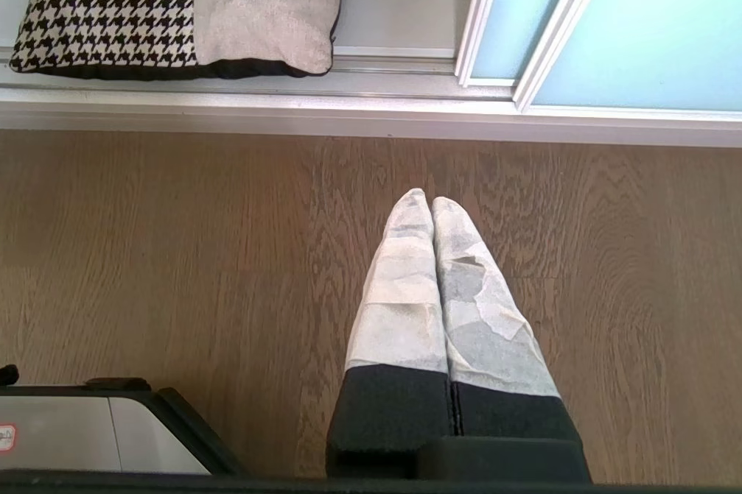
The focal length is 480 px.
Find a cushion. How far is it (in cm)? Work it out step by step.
Position in the image: (176, 19)
Endpoints: (19, 24), (336, 24)
Apparent size = 336 − 19 = 317 px
Physical size ≈ 42.7 cm
Depth = focal length × physical size ÷ apparent size = 480 × 42.7 ÷ 317 = 64.7 cm
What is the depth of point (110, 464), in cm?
42.7
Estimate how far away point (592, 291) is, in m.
0.74
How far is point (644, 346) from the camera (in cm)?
72.5
